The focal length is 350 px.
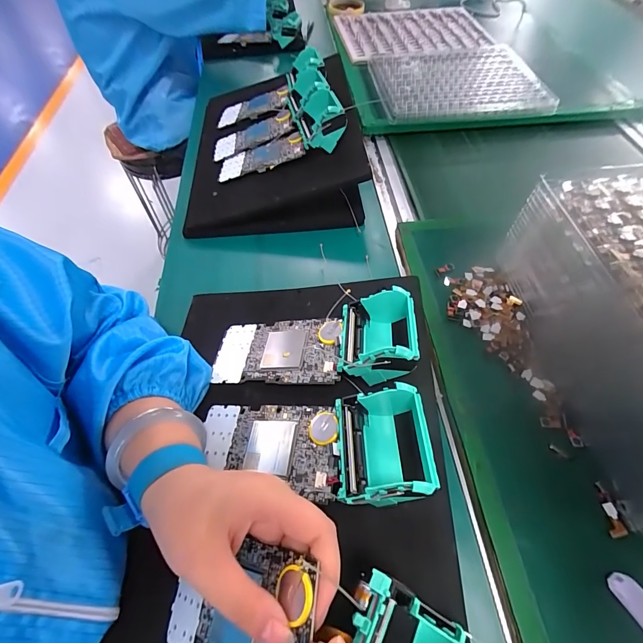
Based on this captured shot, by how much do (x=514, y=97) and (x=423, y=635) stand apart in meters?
0.747

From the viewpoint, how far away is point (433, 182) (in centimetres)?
56.0

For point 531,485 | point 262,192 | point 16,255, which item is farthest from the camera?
point 262,192

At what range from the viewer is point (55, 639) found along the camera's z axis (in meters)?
0.197

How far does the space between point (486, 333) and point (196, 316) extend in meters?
0.313

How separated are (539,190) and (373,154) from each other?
0.325 meters

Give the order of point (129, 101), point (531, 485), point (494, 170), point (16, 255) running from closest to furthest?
point (16, 255) → point (531, 485) → point (494, 170) → point (129, 101)

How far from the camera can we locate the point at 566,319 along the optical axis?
1.109 ft

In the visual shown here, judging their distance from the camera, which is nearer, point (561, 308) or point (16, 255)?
point (16, 255)

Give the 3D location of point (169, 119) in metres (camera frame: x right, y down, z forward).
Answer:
(-0.411, -0.546, 0.929)

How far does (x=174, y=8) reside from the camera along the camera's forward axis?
794mm

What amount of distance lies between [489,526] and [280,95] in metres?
0.626

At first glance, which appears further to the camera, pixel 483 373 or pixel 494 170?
pixel 494 170

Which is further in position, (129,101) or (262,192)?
(129,101)

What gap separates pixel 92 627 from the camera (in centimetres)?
20.9

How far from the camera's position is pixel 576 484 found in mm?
280

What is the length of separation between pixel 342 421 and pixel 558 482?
0.620 feet

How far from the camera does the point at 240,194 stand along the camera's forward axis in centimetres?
46.9

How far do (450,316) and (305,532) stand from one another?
10.54 inches

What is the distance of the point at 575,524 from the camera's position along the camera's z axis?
27.0 centimetres

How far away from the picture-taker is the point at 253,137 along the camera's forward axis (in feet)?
1.727

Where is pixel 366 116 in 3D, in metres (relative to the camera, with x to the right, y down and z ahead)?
(0.076, -0.349, 0.592)

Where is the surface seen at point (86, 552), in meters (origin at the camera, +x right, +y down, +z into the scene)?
(-0.147, 0.144, 0.215)
